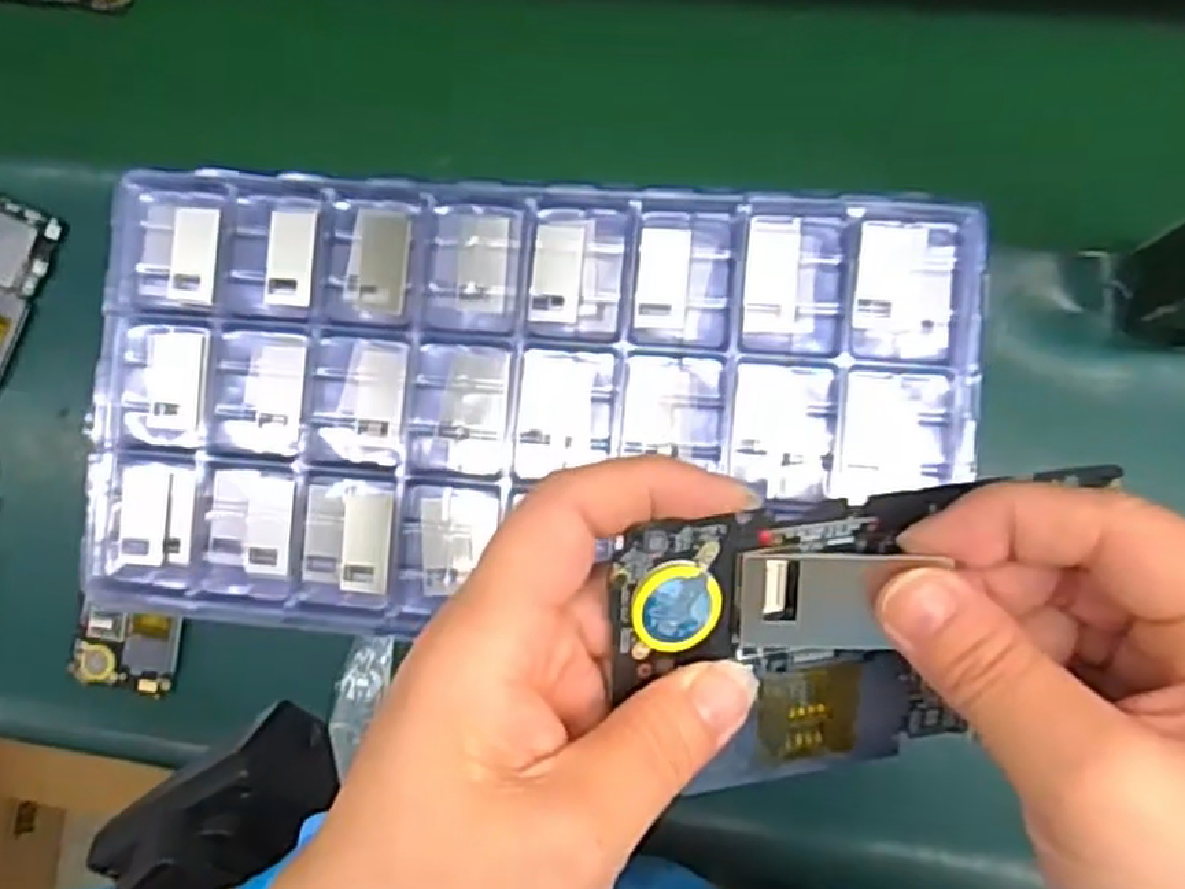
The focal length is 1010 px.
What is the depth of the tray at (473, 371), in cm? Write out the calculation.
Endpoints: (90, 388), (980, 422)
Physical span ≈ 39.4 cm
Span in the image = √((980 − 90)² + (422 − 388)²) = 891 px
Depth = focal length × physical span / span in the image = 1010 × 39.4 / 891 = 44.7 cm
